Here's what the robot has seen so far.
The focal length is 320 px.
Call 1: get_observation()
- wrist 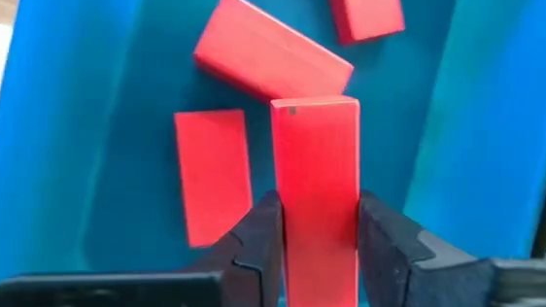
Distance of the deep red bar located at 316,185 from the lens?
94 mm
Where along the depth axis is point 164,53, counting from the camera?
149 mm
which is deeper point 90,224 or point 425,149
point 425,149
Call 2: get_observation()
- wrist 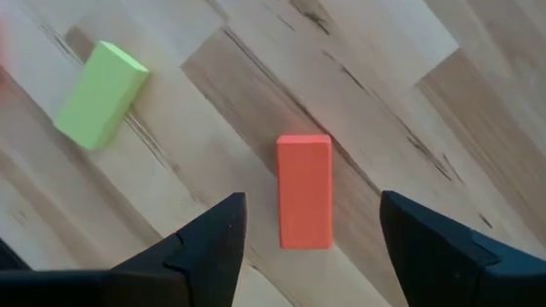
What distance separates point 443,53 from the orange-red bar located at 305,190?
113 mm
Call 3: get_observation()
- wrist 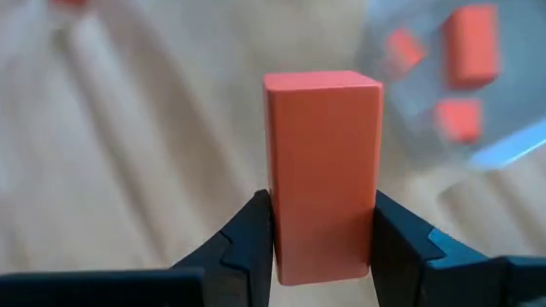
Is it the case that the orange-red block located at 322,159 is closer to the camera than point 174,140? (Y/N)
Y
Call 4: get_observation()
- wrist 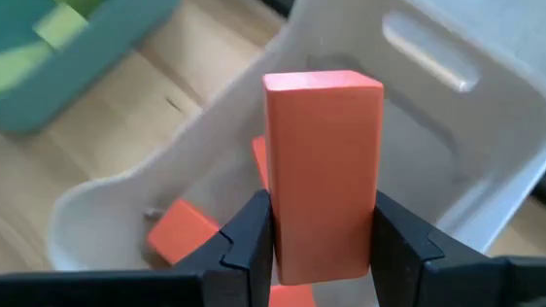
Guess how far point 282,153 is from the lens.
80 mm
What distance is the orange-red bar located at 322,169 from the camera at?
82 mm
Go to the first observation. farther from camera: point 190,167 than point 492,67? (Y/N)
N
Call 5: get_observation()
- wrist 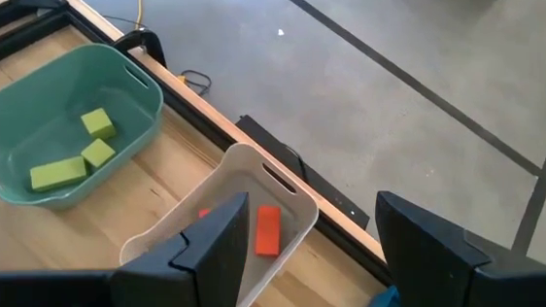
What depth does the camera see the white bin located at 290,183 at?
390 mm
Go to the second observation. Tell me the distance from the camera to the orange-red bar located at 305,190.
169 mm
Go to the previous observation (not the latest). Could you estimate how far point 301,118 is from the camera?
77 mm
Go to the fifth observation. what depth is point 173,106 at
490 mm
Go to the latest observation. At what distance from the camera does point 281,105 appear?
1581 mm
